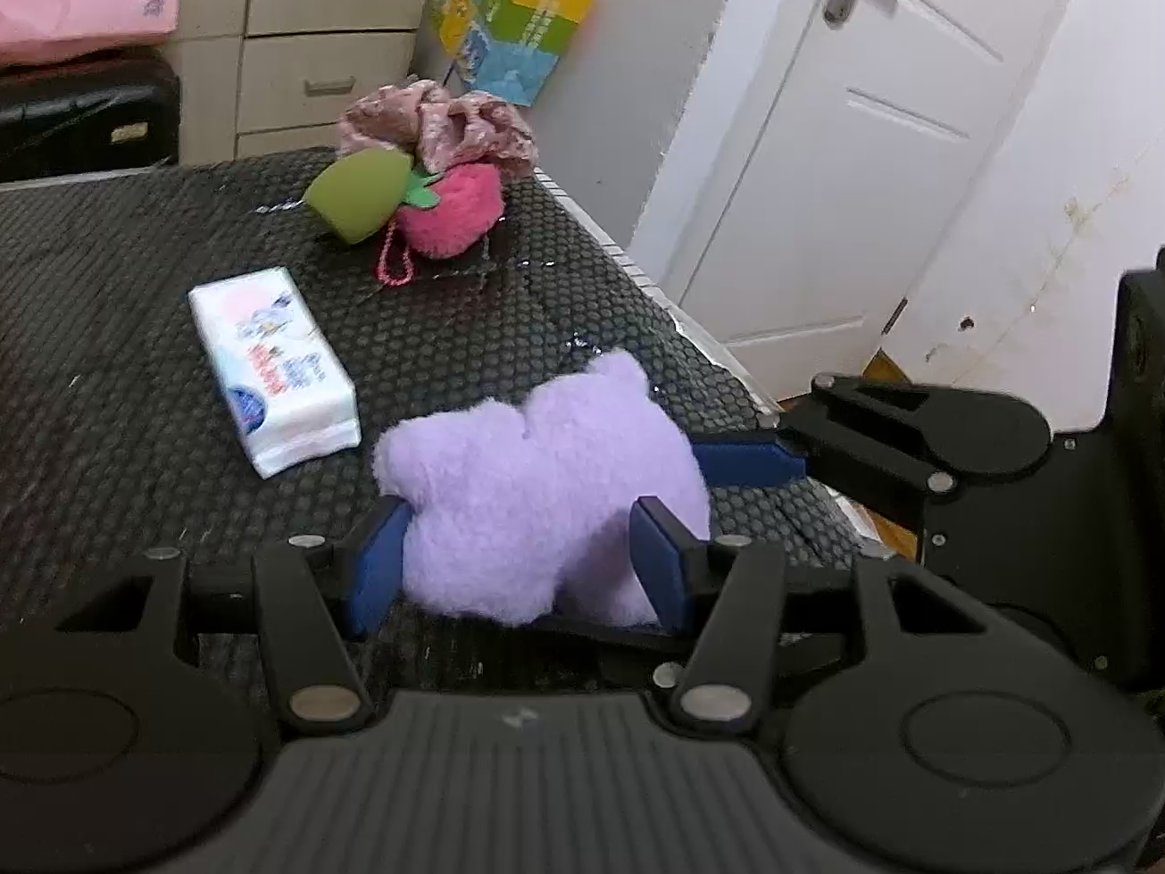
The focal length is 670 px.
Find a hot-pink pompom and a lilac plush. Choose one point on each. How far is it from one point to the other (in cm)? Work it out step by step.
Hot-pink pompom: at (470, 192), depth ≈ 32.2 cm
Lilac plush: at (519, 498), depth ≈ 15.8 cm
Gap in the image plane ≈ 11.6 cm
Depth gap = 32.2 - 15.8 = 16.4 cm
Straight-line distance = sqrt(gap in the image plane^2 + depth gap^2) = sqrt(11.6^2 + 16.4^2) = 20.1 cm
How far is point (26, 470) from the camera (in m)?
0.186
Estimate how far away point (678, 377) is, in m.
0.322
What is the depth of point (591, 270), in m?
0.362
